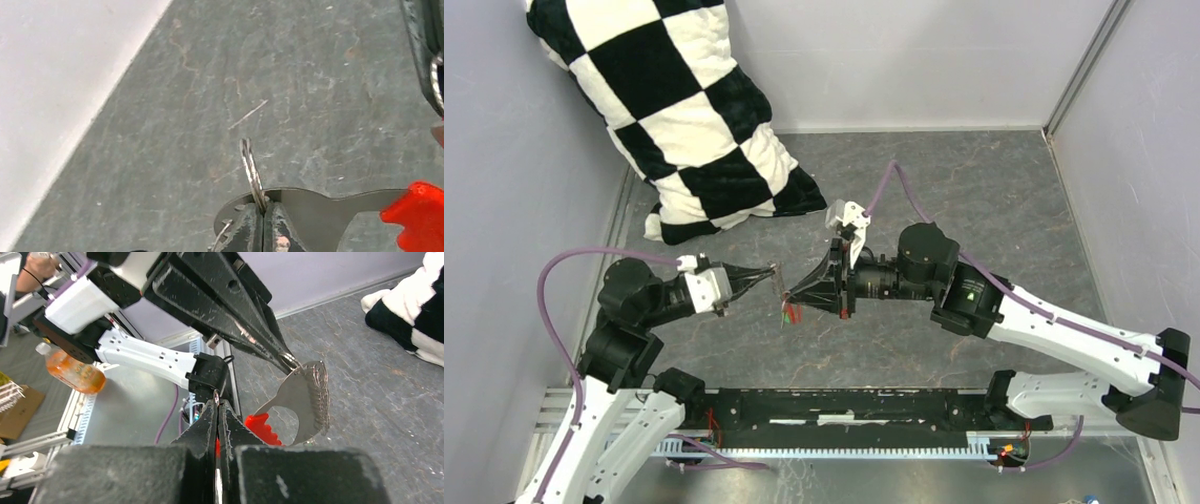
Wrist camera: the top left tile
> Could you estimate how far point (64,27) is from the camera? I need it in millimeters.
roughly 825mm
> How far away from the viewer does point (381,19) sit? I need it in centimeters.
roughly 66.0cm
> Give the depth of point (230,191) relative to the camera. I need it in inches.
roughly 22.9in
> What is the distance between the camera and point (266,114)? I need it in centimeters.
roughly 64.2cm
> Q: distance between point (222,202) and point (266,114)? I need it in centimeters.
roughly 14.3cm
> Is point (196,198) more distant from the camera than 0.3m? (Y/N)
Y
